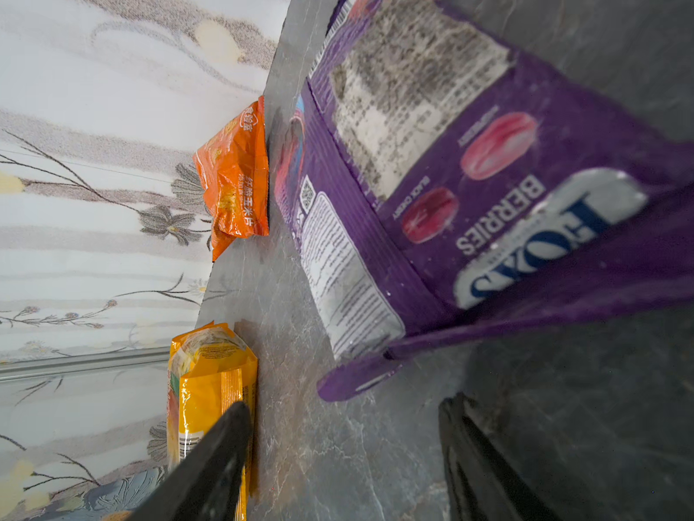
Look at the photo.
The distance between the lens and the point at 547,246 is 0.066 metres.
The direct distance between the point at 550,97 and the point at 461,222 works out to 0.031 metres.
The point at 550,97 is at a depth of 0.066 metres.
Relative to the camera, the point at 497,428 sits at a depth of 0.094 metres.
